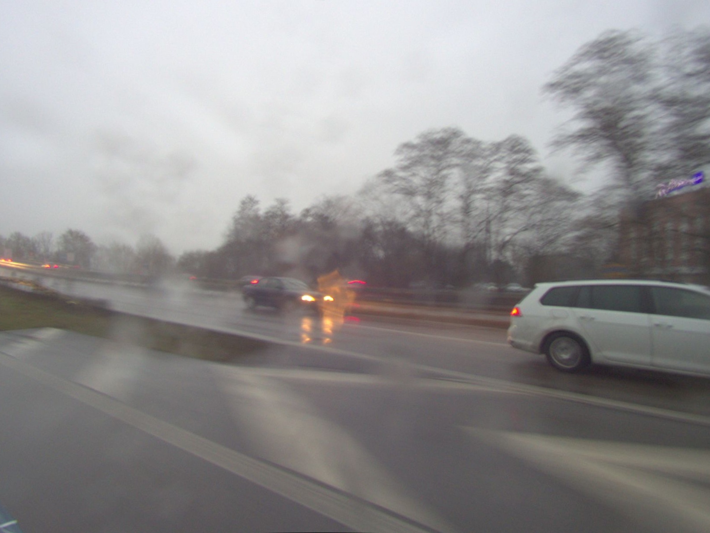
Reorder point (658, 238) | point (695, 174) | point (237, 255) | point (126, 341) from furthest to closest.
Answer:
point (237, 255) → point (658, 238) → point (695, 174) → point (126, 341)

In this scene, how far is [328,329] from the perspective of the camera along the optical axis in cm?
1329

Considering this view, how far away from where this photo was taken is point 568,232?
4110 centimetres

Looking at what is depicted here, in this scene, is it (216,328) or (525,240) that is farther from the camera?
(525,240)

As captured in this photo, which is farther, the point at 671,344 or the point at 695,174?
the point at 695,174

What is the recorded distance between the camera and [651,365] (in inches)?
249

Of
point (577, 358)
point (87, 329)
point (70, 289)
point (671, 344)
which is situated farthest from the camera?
point (70, 289)

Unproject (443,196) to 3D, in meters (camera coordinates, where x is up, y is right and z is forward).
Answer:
(7.21, 9.28, 47.93)

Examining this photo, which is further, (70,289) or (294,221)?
(294,221)

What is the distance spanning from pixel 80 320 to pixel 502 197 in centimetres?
3608

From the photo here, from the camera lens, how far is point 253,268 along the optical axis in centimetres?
6417

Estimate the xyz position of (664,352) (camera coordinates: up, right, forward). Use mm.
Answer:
(-1114, 4093, 6201)

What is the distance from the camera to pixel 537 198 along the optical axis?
42525 millimetres

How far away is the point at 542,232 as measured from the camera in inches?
1770

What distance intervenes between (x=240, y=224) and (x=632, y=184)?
178 feet

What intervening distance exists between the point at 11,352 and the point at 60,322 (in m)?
6.29

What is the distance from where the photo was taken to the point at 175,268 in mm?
52785

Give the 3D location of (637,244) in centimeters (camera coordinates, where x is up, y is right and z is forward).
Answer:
(160, 2116, 3497)

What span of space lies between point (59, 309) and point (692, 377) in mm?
19921

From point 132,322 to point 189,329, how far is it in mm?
2546

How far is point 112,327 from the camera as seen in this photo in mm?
12347

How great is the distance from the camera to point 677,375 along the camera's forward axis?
20.2 feet

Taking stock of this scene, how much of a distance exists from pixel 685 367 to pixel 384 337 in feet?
22.4
